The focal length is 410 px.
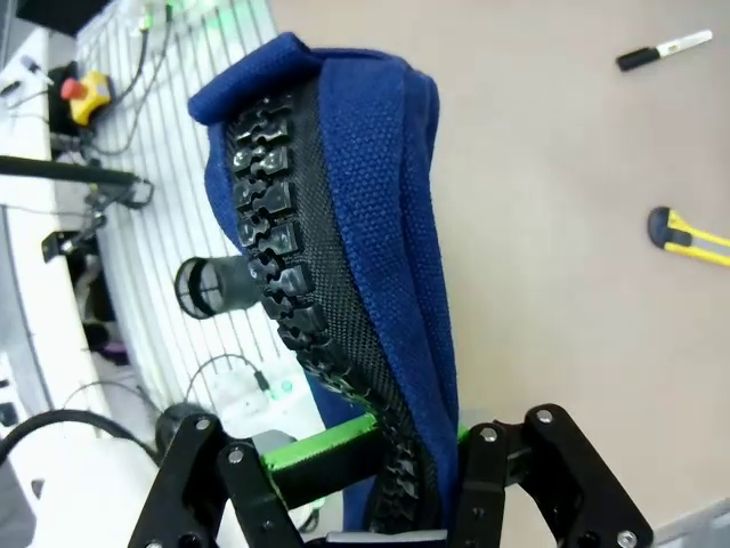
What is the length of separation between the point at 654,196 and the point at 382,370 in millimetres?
355

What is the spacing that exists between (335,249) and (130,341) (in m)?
0.709

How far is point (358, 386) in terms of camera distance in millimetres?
90

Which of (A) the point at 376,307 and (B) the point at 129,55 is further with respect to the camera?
(B) the point at 129,55

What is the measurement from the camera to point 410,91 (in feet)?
0.276

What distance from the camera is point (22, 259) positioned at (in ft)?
1.993

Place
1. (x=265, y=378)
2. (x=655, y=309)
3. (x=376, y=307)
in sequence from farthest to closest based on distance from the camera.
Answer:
(x=265, y=378) > (x=655, y=309) > (x=376, y=307)

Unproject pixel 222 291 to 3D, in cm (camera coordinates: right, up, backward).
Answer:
(-17.9, -1.3, -50.4)

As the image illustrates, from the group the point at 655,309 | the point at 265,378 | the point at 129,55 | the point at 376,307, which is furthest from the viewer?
the point at 129,55

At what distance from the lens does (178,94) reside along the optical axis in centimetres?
59.2

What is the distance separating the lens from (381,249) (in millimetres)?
80

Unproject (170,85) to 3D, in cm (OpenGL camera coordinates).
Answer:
(-32.9, 33.2, -59.6)

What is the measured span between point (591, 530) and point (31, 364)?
0.890 meters

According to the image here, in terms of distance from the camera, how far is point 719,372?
0.976 feet

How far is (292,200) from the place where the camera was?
80 mm

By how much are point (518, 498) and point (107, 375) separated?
2.105 ft

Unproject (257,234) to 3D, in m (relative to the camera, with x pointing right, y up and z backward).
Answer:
(-0.022, 0.010, -0.083)

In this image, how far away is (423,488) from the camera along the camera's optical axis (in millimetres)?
95

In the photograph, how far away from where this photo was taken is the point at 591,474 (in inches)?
3.29

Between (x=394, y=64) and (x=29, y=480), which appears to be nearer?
(x=394, y=64)

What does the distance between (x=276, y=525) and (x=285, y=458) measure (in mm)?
31

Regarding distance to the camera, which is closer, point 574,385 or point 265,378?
point 574,385

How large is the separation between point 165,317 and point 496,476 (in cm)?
64.1
